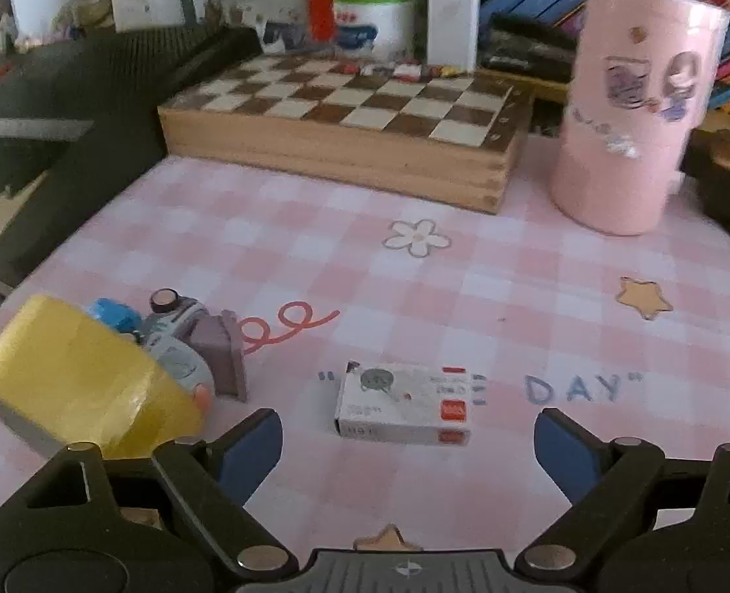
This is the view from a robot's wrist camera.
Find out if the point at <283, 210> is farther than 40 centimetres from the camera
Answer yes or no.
No
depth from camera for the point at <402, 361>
Around 23.0 centimetres
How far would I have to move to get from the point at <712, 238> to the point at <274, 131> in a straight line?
Around 32.8 centimetres
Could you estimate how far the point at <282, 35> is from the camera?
Around 54.4 centimetres
